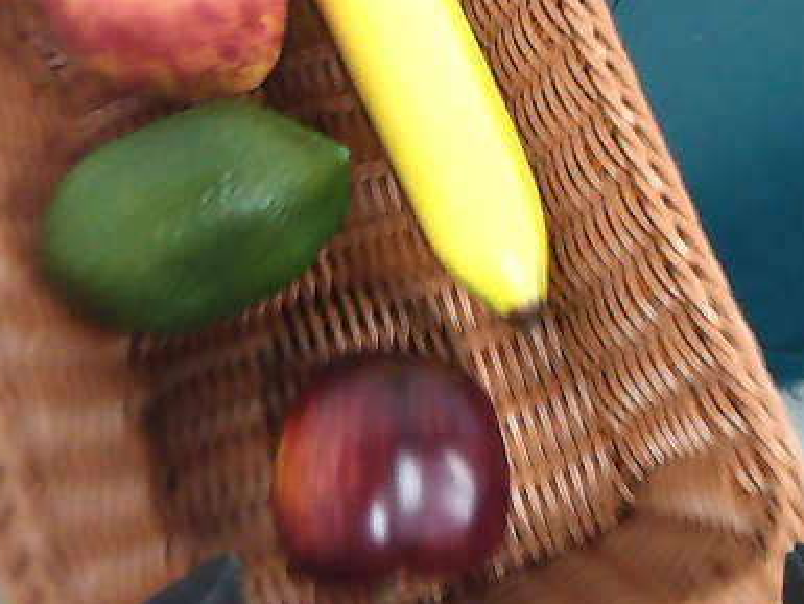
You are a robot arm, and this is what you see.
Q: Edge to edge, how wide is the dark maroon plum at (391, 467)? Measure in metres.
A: 0.060 m
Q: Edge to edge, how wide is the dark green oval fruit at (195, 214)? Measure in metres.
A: 0.055 m
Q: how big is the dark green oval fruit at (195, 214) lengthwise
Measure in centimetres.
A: 8.6 cm
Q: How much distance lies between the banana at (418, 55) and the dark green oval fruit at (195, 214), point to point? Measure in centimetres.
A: 7.8 cm
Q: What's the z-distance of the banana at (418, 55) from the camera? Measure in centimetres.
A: 27.1 cm
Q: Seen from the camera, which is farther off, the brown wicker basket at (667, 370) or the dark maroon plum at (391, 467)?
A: the brown wicker basket
